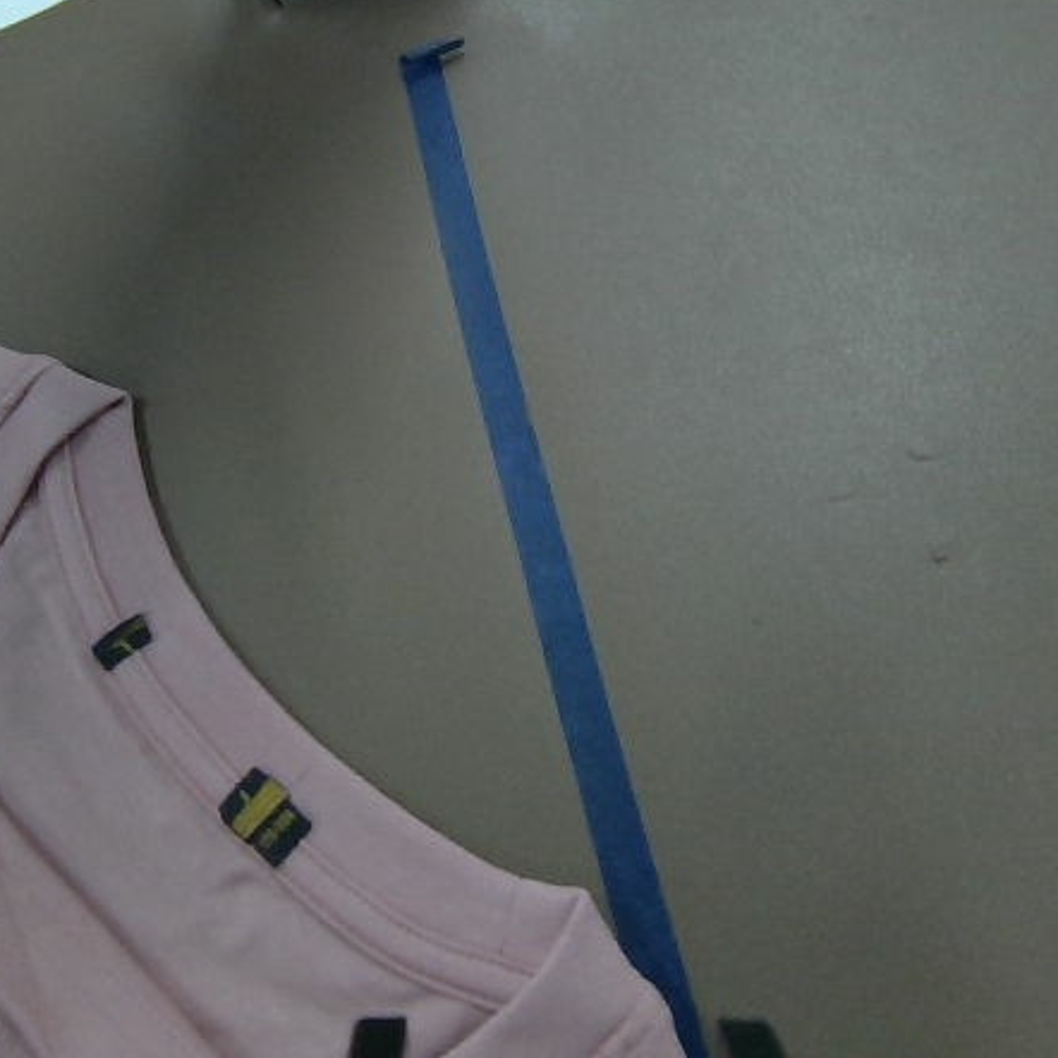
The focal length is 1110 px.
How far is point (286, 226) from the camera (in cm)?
27.3
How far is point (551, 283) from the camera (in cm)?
25.3
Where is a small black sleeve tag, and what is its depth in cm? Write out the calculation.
Position in the image: (132, 633)
Endpoints: (97, 660), (147, 623)
Size in pixels = sqrt((147 - 97)^2 + (660 - 623)^2) = 62 px
Real size: about 1.3 cm
Depth = focal length * real size / size in pixels = 1110 * 1.3 / 62 = 23.3 cm
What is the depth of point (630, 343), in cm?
24.4
